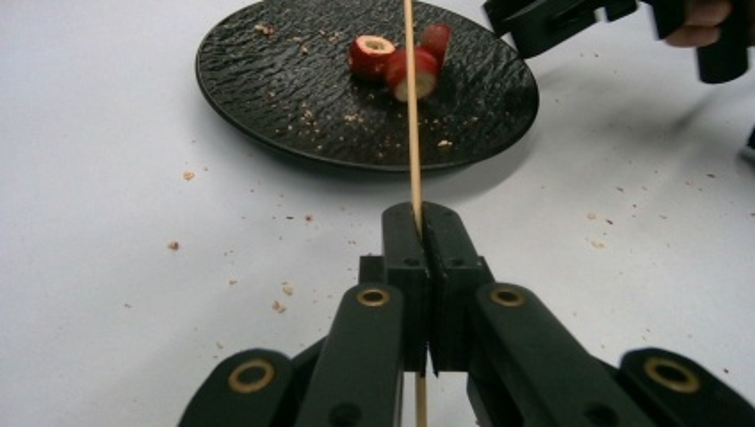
What's the grasp width for the red hollowed fruit slice at [371, 48]?
About 2.5 centimetres.

What's the distance to the red hollowed fruit slice at [371, 48] from the camera position?
Maybe 23.7 centimetres.

How far is the black plate from me, looking through this camera?
22.9 centimetres.

If I drew a straight line from the red hollowed fruit slice at [371, 48] to the black plate at [278, 84], how long would it be?
Looks like 6.1 centimetres.

